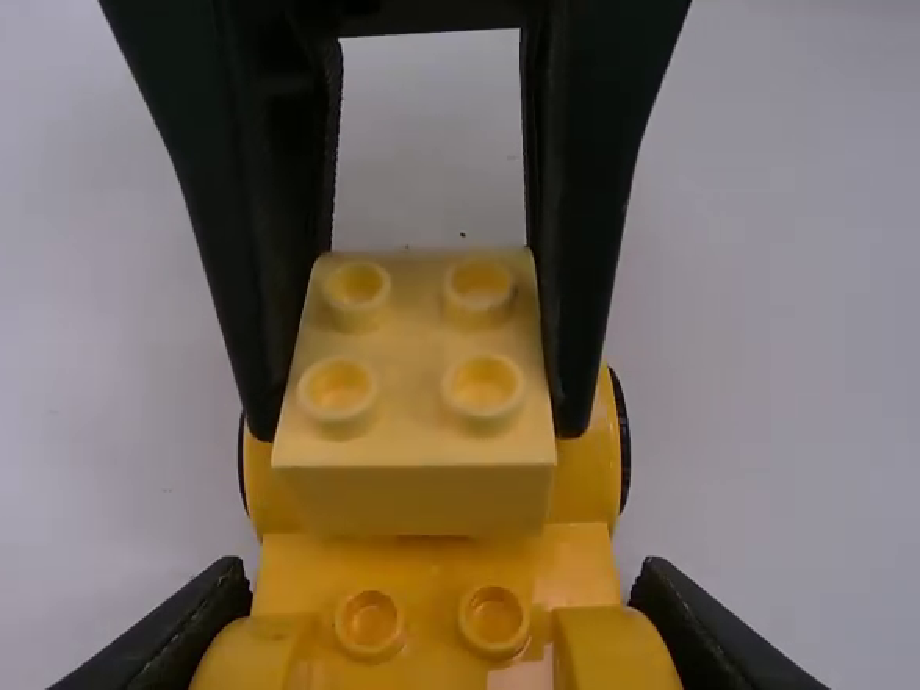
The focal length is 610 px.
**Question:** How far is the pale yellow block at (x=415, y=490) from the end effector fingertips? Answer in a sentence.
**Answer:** The pale yellow block at (x=415, y=490) lies roughly 27 mm from the fingertips.

